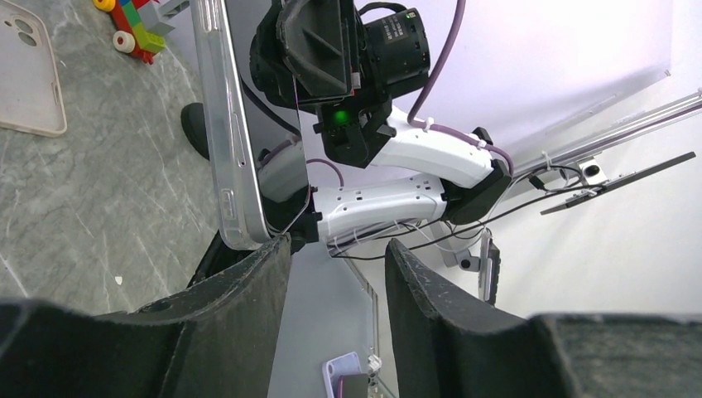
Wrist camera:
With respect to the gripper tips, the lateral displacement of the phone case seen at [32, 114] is 32 centimeters left.
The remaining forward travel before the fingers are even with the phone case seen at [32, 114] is 21 centimeters.
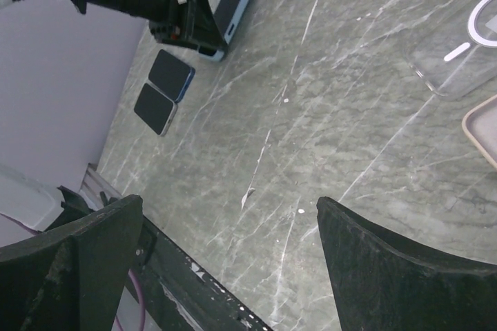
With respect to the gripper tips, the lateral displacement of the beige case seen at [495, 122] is 21 centimeters right.
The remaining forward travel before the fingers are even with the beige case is 9 centimeters.
